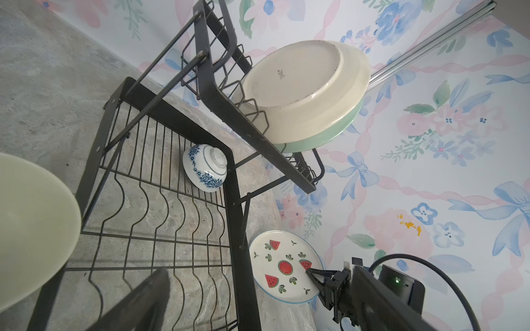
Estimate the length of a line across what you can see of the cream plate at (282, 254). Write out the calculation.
Real size ≈ 18.5 cm
Edge pixels: (278, 300), (290, 232)
Apparent size = sqrt((290 - 278)^2 + (300 - 232)^2) = 69 px
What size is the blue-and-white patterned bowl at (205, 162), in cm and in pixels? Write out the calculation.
Real size ≈ 9.9 cm
Edge pixels: (182, 160), (226, 174)
Apparent size = sqrt((226 - 182)^2 + (174 - 160)^2) = 46 px
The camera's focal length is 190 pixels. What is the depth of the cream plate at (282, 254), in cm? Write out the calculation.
Distance = focal length * real size / apparent size = 190 * 18.5 / 69 = 50.9 cm
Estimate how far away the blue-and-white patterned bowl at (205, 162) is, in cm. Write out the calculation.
Distance = focal length * real size / apparent size = 190 * 9.9 / 46 = 40.9 cm
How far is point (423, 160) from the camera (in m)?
0.623
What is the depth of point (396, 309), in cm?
6.5
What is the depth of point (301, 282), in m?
0.466
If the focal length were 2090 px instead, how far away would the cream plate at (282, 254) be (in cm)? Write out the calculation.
Distance = focal length * real size / apparent size = 2090 * 18.5 / 69 = 560.4 cm
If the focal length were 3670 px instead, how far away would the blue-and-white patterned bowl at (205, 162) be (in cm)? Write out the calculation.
Distance = focal length * real size / apparent size = 3670 * 9.9 / 46 = 789.8 cm
